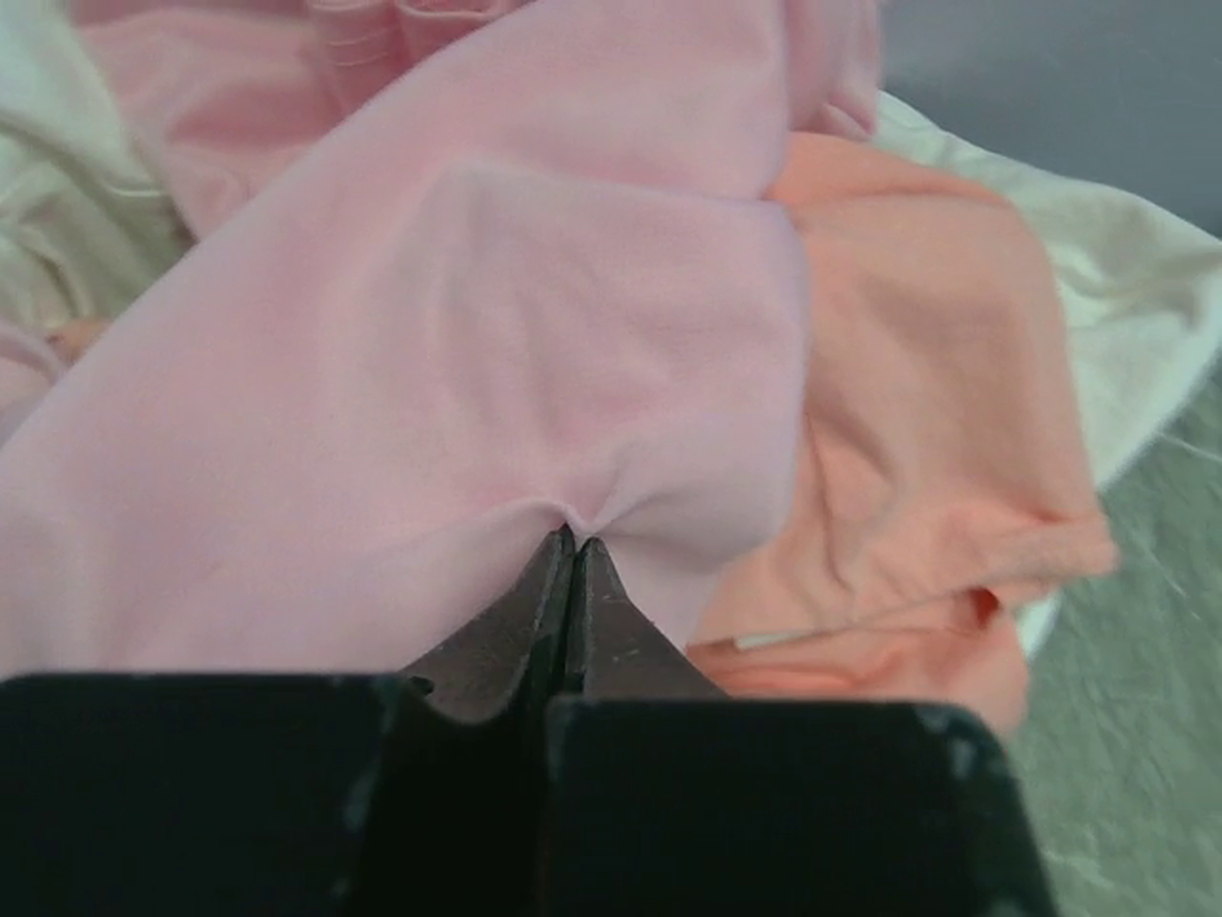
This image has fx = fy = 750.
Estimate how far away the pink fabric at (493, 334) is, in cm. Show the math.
Real span ≈ 13.7 cm
Edges: (104, 337), (806, 333)
Span in the image = sqrt((806 - 104)^2 + (337 - 333)^2) = 702 px
Depth = focal length * real span / span in the image = 750 * 13.7 / 702 = 14.6 cm
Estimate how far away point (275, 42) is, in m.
0.22
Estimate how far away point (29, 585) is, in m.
0.12
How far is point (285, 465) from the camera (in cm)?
14.0
